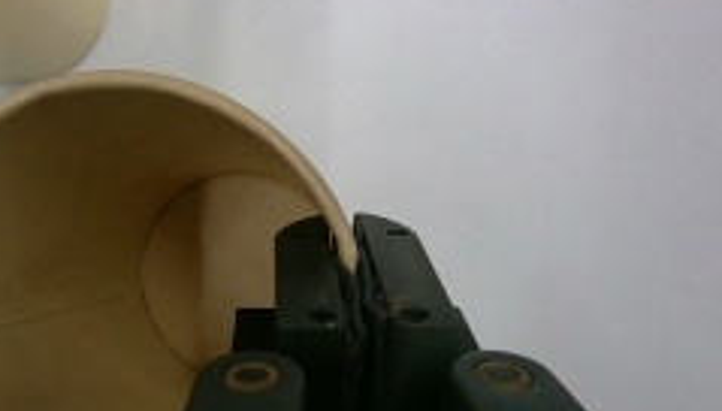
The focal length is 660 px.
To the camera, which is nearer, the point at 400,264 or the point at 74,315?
the point at 400,264

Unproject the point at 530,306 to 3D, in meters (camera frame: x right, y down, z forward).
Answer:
(0.048, 0.030, 0.196)

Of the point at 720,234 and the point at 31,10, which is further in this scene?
the point at 720,234

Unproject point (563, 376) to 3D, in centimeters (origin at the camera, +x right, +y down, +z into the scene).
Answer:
(5.8, 5.0, 19.4)

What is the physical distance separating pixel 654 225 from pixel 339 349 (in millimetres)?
148

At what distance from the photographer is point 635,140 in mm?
202

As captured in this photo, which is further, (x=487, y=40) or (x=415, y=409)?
(x=487, y=40)

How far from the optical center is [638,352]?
0.196 meters

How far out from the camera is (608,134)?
0.661 ft

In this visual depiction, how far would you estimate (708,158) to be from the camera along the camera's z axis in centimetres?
20.1

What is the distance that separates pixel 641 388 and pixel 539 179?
0.217 ft

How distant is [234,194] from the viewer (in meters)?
0.169

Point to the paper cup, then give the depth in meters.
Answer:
(74, 297), 0.144 meters

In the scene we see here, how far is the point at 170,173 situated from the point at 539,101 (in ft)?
0.362

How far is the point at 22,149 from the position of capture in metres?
0.096

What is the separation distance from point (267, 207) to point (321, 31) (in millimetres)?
64

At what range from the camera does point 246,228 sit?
170 millimetres

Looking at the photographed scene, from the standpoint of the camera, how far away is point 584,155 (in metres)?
0.201
